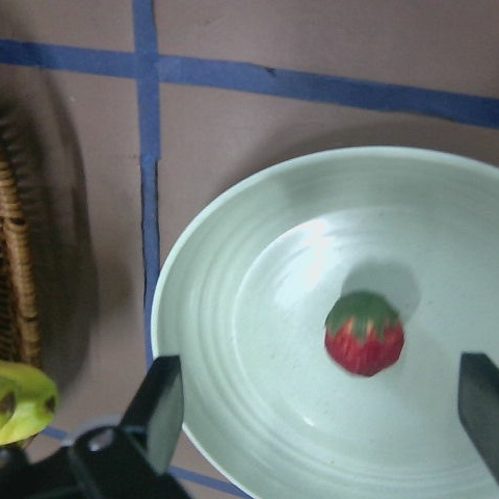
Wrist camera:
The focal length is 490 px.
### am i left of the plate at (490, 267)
Yes.

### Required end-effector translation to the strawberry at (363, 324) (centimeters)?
right: 1.9, up: 0.1, forward: 3.5

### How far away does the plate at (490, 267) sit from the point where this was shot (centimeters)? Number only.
18.1

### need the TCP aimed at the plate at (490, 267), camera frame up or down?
up

